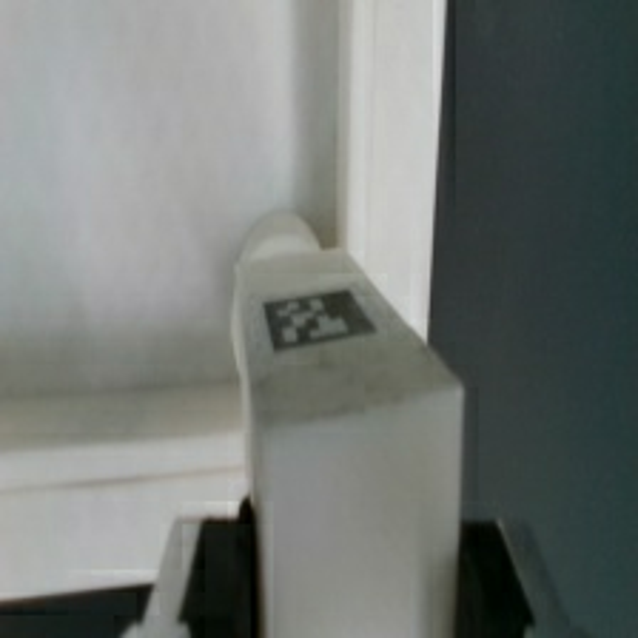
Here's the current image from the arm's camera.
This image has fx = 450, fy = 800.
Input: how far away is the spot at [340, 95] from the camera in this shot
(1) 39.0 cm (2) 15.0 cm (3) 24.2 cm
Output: (2)
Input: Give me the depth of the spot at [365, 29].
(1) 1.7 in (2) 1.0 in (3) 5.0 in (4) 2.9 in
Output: (3)
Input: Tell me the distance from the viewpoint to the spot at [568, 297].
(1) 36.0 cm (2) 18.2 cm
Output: (2)
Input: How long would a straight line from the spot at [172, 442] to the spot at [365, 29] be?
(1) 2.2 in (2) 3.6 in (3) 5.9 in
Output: (2)
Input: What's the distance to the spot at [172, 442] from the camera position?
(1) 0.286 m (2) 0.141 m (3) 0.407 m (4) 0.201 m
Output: (2)
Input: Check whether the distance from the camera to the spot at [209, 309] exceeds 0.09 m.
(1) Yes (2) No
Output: (1)
